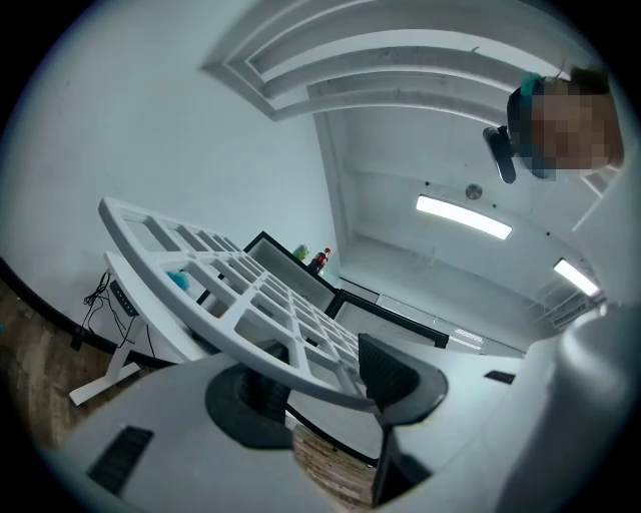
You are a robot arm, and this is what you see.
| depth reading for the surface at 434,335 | 0.38 meters |
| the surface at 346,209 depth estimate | 2.58 meters |
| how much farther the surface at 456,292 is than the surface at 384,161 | 0.38 meters |
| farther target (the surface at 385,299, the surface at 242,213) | the surface at 385,299 |
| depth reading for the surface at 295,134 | 1.12 meters |
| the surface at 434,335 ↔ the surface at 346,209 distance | 2.46 meters |
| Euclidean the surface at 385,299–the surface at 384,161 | 2.23 meters |
